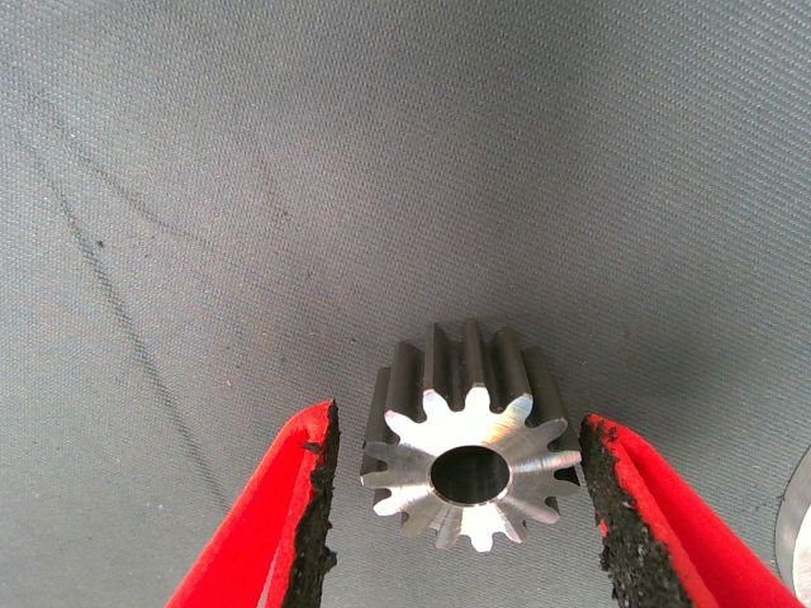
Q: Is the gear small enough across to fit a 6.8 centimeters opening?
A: yep
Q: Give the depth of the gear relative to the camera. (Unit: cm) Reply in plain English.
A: As far as I can tell, the gear is 9.5 centimeters from the camera.
